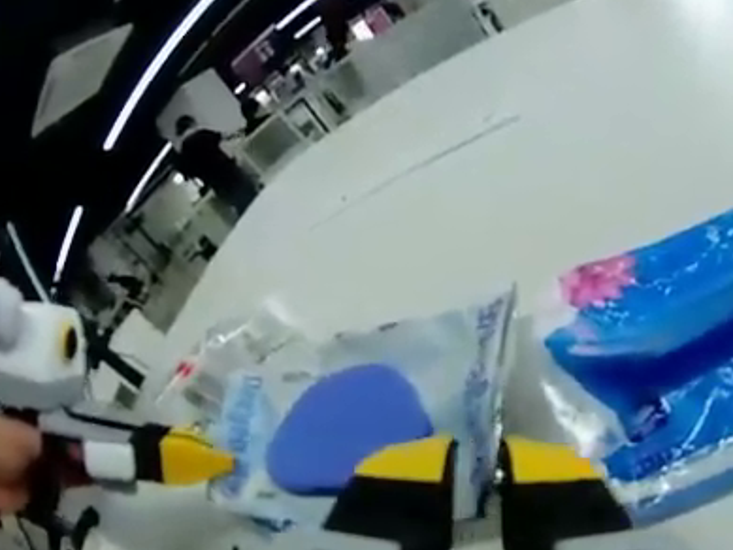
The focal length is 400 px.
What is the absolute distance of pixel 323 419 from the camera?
0.692 feet

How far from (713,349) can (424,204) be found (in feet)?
0.879

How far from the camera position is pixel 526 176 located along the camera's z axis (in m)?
0.262

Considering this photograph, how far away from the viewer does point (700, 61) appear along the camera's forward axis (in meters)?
0.210

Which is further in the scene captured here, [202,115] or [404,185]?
[202,115]

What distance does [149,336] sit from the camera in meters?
1.866

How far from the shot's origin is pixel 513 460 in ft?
0.298

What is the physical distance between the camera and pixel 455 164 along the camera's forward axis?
1.164 feet

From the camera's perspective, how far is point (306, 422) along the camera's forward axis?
0.219 meters

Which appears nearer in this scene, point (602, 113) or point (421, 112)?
point (602, 113)

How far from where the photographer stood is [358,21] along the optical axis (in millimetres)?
2774

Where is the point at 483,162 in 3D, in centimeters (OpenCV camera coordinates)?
(9.8, -9.8, 32.0)

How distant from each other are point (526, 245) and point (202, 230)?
4.614 meters

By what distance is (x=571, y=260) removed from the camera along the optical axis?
0.180 meters

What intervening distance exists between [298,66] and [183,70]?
2.930m

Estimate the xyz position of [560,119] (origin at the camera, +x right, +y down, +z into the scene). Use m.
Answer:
(0.160, -0.136, 0.289)

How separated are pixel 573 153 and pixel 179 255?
5297 mm

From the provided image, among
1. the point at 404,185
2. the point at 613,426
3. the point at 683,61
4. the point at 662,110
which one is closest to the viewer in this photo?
the point at 613,426

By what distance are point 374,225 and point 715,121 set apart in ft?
0.993

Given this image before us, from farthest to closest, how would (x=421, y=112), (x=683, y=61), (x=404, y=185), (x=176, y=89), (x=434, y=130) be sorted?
(x=176, y=89), (x=421, y=112), (x=434, y=130), (x=404, y=185), (x=683, y=61)

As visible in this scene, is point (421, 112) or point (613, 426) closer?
point (613, 426)

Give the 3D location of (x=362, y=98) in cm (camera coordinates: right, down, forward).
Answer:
(-7.3, -114.3, 241.9)

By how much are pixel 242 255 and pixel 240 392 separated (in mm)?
463
